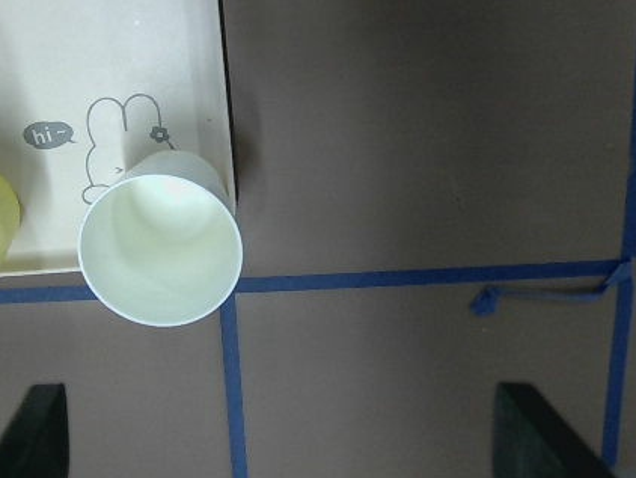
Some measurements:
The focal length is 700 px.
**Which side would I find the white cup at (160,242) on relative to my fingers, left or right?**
Left.

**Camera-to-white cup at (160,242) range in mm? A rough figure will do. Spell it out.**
Four hundred seven millimetres.

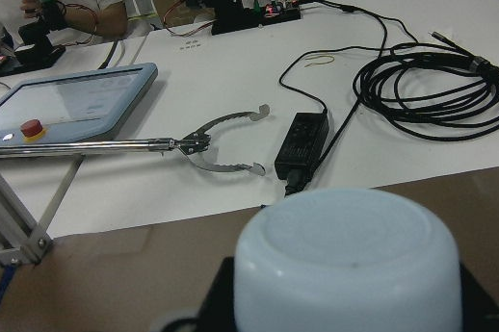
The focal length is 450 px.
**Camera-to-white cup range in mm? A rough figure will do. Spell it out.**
One hundred fourteen millimetres.

